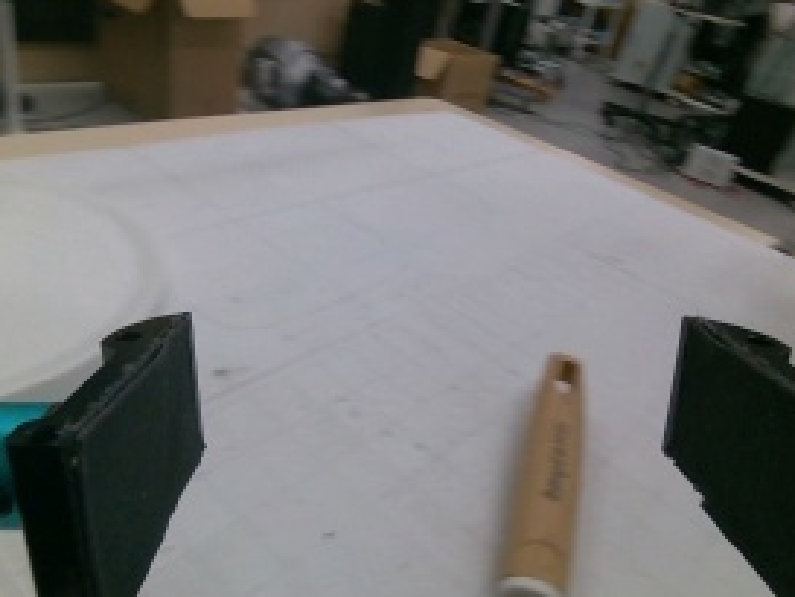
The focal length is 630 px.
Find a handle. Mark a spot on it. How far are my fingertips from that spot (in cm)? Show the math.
Where the fingertips would meet: at (427, 361), depth ≈ 11.4 cm
Handle: at (534, 563), depth ≈ 19.8 cm
Ahead = object depth − fingertip depth = 19.8 − 11.4 = 8.4 cm
Right of the fingertips ≈ 4.1 cm
Down from the fingertips ≈ 6.9 cm
Straight-line distance = √(ahead² + right² + down²) = √(8.4² + 4.1² + 6.9²) = 11.6 cm
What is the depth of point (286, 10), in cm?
287.0
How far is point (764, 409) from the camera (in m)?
0.080
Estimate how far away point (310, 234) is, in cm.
39.5
